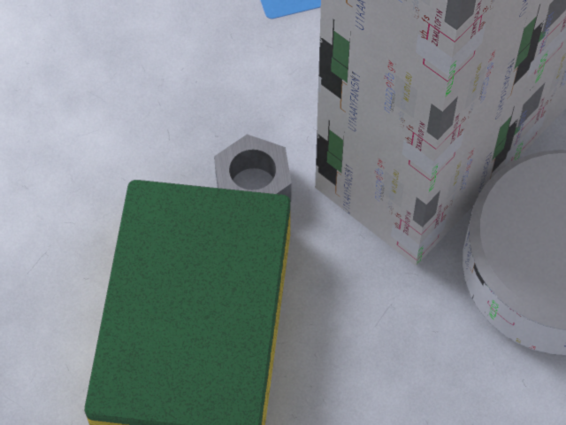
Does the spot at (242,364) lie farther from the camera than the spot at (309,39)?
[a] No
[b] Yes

[a]

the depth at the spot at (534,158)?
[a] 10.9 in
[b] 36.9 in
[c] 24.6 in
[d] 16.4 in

[c]

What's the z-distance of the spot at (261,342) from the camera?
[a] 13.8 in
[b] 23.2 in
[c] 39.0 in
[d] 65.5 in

[b]

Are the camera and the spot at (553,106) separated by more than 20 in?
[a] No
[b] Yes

[b]

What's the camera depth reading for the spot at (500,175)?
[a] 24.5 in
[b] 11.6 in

[a]

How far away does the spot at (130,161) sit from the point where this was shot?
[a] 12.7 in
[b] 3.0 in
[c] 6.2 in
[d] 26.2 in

[d]

